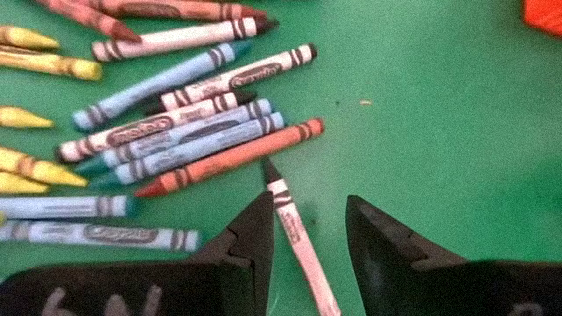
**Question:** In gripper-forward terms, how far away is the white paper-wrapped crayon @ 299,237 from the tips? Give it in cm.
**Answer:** 1.4 cm

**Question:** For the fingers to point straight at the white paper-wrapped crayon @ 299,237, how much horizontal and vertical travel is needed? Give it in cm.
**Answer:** 0.3 cm to the left / 2.3 cm down

